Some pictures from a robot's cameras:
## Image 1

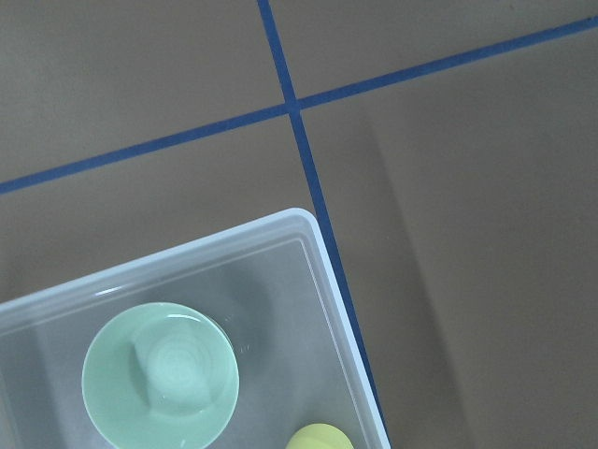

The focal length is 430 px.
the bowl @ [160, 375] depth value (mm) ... 368
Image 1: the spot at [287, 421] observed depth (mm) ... 364
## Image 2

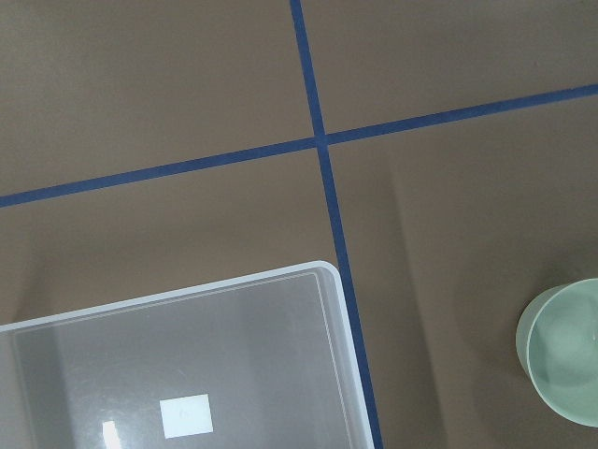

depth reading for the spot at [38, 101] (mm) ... 405
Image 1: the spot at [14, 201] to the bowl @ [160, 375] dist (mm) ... 201
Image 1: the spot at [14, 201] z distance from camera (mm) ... 383
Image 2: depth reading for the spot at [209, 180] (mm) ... 400
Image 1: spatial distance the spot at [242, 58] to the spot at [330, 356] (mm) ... 267
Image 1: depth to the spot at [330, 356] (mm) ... 365
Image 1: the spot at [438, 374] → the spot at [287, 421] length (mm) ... 131
